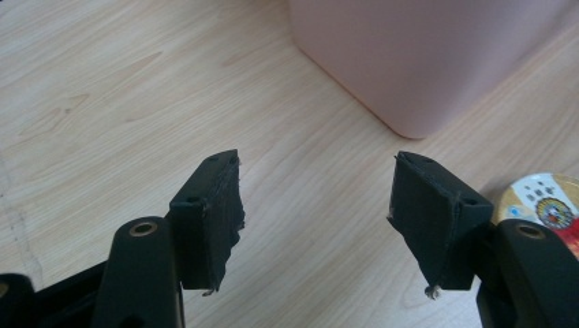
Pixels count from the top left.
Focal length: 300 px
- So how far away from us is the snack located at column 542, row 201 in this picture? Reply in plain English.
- Somewhere near 6.4 inches.
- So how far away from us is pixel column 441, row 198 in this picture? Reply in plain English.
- Somewhere near 3.1 inches.
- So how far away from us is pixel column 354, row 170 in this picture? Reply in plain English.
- Somewhere near 8.0 inches.
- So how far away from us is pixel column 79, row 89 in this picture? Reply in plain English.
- Somewhere near 10.2 inches.
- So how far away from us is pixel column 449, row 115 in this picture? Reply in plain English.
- Somewhere near 7.2 inches.
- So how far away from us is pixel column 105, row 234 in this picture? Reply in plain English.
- Somewhere near 7.9 inches.
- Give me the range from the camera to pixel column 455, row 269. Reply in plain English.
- Depth: 3.0 inches.
